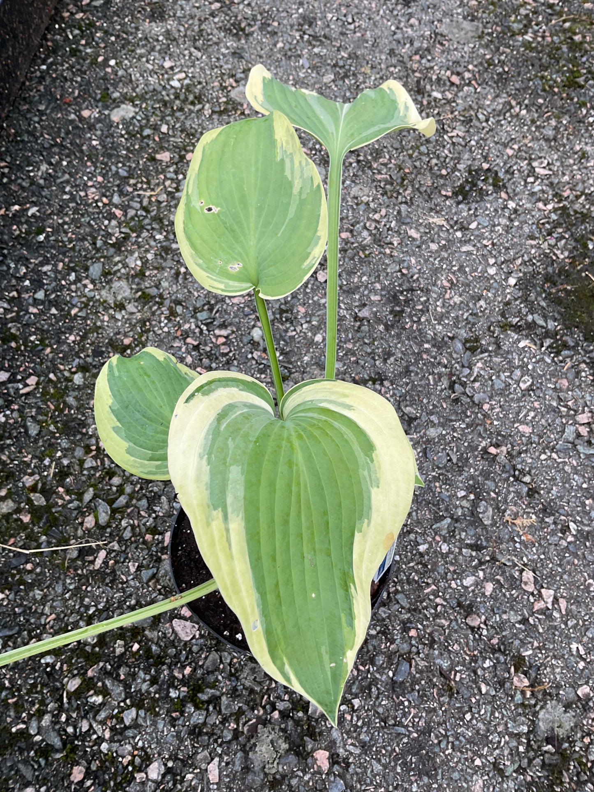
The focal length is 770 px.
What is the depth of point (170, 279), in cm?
77.6
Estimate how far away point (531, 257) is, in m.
0.807
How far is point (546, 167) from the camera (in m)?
0.858
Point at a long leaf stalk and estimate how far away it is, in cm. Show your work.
Location: (333, 263)
Endpoints: (329, 379), (334, 157)
Size in pixels = √((334 − 329)² + (379 − 157)²) = 222 px
Physical size ≈ 15.5 cm
Distance = focal length × physical size / size in pixels = 770 × 15.5 / 222 = 53.8 cm
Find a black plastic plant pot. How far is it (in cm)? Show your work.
Location: (214, 602)
Endpoints: (171, 575), (374, 610)
Size in pixels = √((374 − 171)² + (610 − 575)²) = 206 px
Physical size ≈ 16.6 cm
Distance = focal length × physical size / size in pixels = 770 × 16.6 / 206 = 62.0 cm
